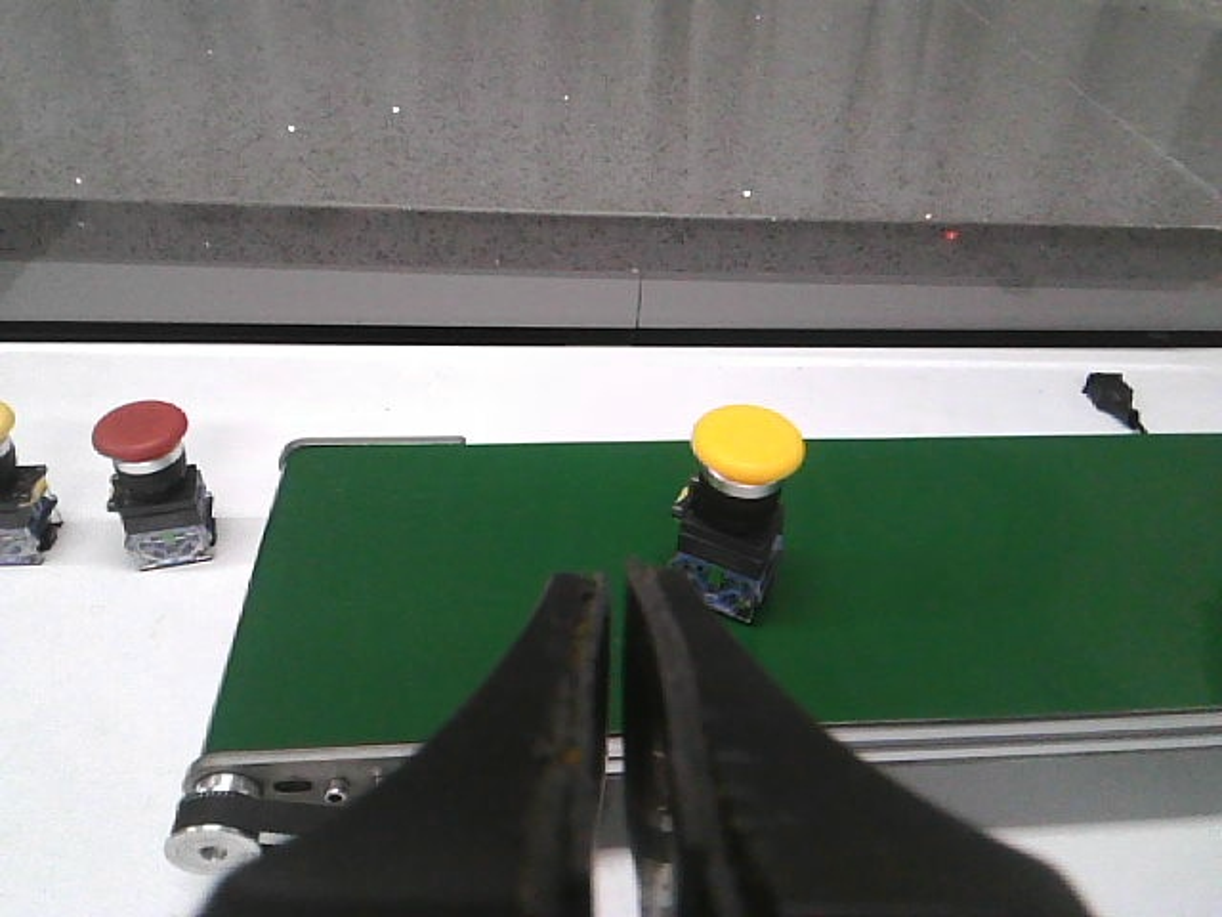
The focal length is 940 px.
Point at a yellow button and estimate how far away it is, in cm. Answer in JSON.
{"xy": [749, 444], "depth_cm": 31.7}
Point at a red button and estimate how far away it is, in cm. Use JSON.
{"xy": [142, 430], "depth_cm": 40.9}
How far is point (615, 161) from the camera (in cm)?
61.6
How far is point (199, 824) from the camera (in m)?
0.275
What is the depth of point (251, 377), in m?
0.568
